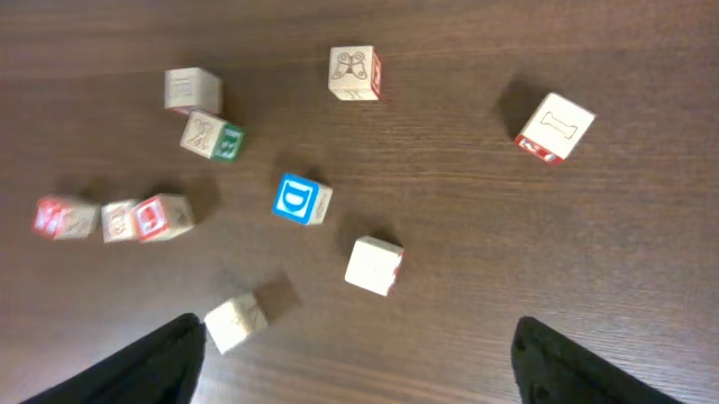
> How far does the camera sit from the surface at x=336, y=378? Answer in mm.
281 mm.
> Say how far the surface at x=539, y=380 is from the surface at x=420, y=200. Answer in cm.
19.3 cm.
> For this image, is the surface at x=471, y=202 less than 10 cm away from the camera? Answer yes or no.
No.
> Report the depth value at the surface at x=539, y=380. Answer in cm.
8.2 cm.
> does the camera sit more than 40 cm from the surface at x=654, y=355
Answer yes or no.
No.
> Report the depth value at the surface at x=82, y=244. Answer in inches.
13.8 in.
